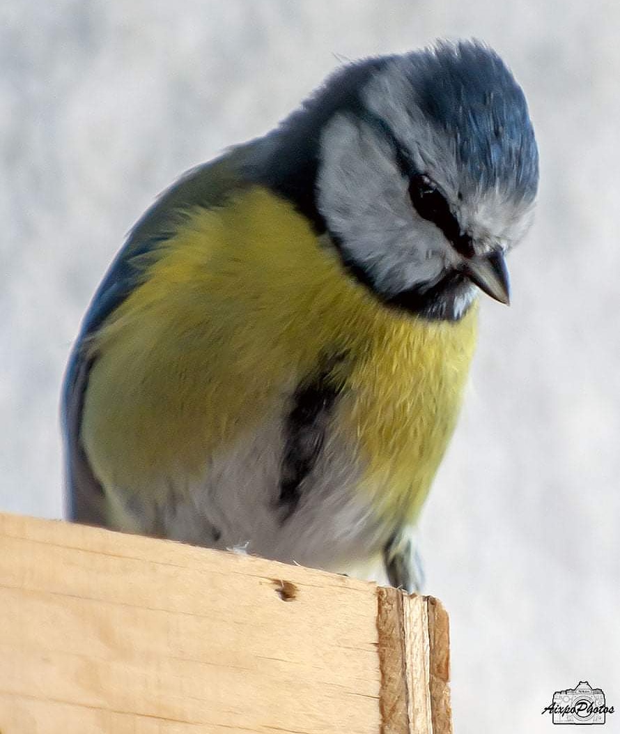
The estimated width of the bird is 0.045 m.
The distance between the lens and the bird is 0.200 m.
